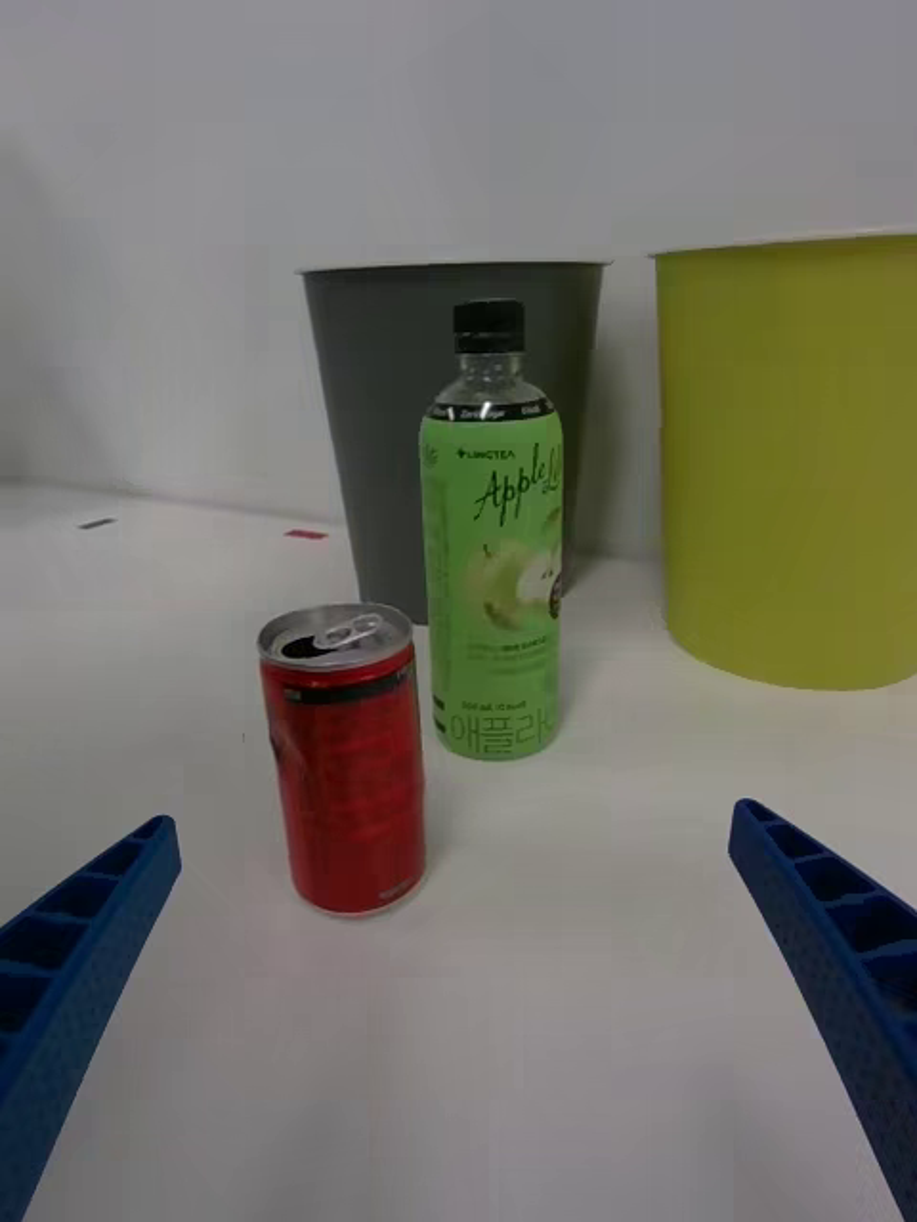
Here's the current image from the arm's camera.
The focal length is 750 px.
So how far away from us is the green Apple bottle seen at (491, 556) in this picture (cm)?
32.0 centimetres
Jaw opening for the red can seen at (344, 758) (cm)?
5.1 centimetres
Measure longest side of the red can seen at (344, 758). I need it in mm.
113 millimetres
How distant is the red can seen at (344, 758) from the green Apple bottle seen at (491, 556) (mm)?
117 millimetres
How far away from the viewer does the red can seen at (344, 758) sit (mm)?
243 millimetres
